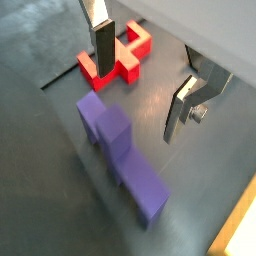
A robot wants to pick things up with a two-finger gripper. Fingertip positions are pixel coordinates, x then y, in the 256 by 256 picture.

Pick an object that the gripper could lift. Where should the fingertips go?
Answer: [[100, 176], [142, 127]]

